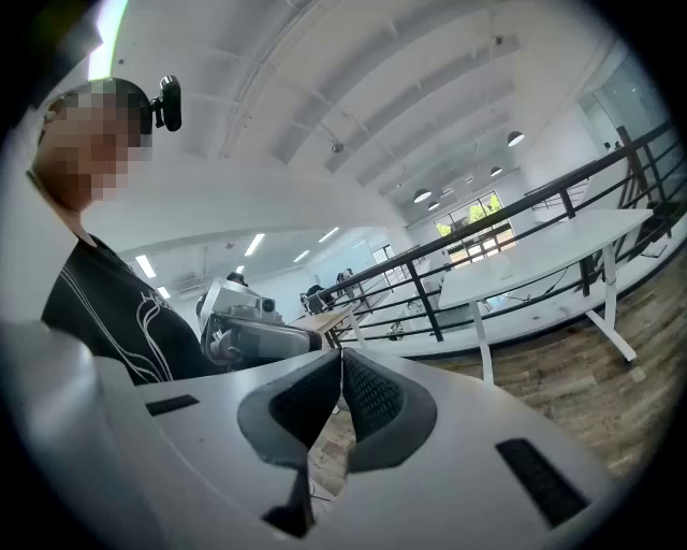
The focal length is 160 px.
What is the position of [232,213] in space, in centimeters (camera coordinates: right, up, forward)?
(-163.0, 84.7, 204.0)

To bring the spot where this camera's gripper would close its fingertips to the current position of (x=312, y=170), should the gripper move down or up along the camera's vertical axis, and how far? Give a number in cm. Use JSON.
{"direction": "up", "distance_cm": 256.4}

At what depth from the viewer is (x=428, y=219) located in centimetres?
715.2

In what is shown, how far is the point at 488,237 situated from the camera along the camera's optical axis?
242.39 inches

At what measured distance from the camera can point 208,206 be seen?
1.77 meters

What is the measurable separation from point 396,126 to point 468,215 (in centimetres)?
546.3

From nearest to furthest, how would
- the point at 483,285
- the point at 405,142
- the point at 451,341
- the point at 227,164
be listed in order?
the point at 483,285 < the point at 451,341 < the point at 227,164 < the point at 405,142

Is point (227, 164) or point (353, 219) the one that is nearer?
point (227, 164)

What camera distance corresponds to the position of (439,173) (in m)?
5.66

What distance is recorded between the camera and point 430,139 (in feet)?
11.88

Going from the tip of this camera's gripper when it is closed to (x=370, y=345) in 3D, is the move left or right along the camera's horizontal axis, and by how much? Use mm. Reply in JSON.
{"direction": "right", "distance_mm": 379}

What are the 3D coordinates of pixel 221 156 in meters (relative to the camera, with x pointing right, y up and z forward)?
(-1.943, 1.830, 1.898)

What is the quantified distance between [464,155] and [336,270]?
7012mm

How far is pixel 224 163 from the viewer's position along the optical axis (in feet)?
6.60

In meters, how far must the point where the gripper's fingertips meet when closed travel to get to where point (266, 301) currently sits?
0.17

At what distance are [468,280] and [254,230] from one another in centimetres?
265.9

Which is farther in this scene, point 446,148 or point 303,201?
point 446,148

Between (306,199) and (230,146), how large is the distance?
1.79 meters

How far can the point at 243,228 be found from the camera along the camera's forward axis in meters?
2.14

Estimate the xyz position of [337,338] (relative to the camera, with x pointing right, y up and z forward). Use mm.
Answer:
(-90, -1050, 2394)

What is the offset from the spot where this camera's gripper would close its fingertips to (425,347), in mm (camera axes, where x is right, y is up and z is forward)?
(872, -754, 1404)

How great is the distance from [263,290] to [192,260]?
2.86 metres

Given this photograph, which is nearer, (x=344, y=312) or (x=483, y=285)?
(x=483, y=285)

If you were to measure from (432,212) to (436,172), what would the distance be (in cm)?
191.5

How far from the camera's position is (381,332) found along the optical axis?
2099 mm

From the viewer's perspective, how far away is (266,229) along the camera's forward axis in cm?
248.0

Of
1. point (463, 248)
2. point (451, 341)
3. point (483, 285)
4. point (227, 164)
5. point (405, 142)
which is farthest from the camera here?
point (463, 248)
